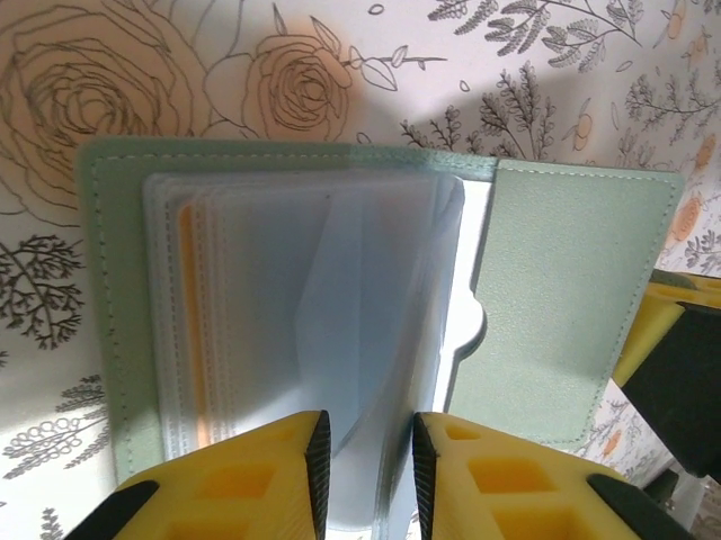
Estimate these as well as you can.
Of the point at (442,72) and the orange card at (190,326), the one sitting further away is the point at (442,72).
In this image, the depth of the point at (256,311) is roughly eleven centimetres.
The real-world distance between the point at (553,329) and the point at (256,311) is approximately nine centimetres.
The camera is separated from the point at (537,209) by twelve centimetres.
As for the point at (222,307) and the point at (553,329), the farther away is the point at (553,329).
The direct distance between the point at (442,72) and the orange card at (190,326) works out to nine centimetres.
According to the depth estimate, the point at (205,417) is eleven centimetres from the camera.
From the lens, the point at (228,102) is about nine centimetres away.
